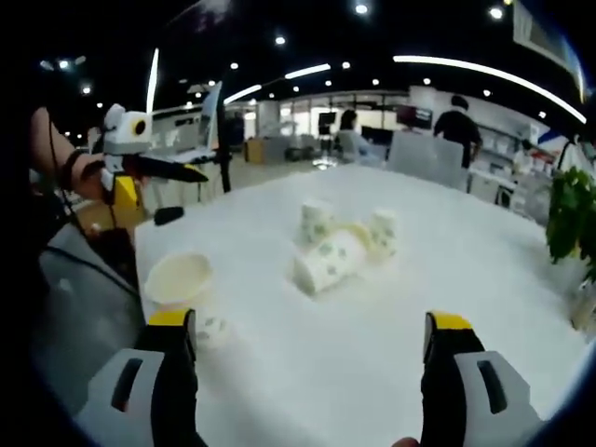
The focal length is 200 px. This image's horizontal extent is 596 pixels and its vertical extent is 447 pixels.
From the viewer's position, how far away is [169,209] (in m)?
0.468

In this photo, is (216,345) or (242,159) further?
(242,159)

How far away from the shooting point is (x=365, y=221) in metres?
0.461

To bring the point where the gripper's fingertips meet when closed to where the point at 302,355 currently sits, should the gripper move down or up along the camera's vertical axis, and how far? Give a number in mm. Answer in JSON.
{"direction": "down", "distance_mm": 79}

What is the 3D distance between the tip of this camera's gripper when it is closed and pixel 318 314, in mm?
111

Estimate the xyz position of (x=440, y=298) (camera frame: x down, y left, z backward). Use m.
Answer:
(0.107, -0.196, -0.232)

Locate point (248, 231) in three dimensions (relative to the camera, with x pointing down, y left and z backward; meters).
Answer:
(0.011, 0.128, -0.411)

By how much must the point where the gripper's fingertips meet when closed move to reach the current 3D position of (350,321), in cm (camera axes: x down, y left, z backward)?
(5.9, -4.0, -8.7)

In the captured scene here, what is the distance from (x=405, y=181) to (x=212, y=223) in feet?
2.841

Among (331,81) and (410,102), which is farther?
(331,81)

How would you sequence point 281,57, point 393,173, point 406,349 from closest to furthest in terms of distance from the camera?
1. point 406,349
2. point 393,173
3. point 281,57

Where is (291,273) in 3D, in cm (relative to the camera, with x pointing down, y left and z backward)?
(7.2, 2.5, -29.7)

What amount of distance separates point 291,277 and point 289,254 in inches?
2.38

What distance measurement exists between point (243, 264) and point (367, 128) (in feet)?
16.826

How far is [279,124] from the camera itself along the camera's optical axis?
5133 millimetres

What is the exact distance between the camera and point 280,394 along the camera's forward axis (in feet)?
0.435

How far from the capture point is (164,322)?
0.075 m

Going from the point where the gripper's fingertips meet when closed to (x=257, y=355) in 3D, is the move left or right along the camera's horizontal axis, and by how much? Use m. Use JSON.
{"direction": "left", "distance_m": 0.064}

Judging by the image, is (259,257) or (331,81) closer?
(259,257)

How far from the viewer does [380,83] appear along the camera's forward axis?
3995mm

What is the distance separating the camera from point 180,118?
13.634ft

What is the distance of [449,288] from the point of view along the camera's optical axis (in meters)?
0.247

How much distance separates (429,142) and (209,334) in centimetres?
120.9

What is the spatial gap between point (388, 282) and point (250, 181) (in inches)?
155.03

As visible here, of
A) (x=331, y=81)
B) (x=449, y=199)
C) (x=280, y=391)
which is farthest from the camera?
(x=331, y=81)

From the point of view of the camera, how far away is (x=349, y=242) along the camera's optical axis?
0.855 feet

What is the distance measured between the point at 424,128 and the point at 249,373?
3.245 meters
